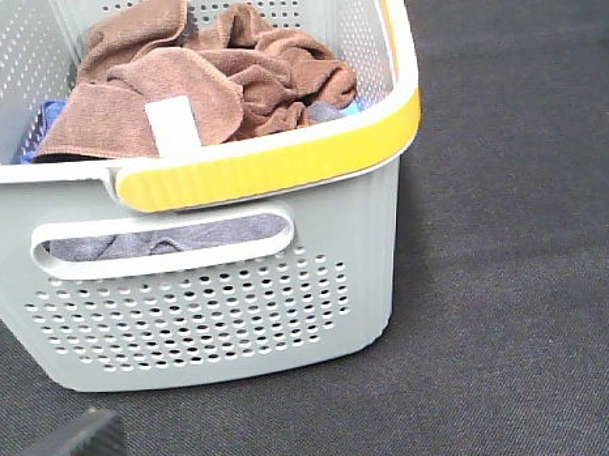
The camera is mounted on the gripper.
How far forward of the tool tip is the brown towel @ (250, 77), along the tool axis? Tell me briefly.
0.377 meters or so.

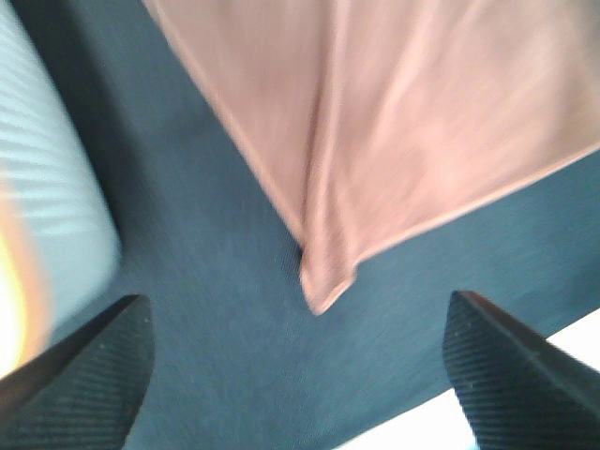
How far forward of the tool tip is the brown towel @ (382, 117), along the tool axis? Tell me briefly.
0.293 meters or so.

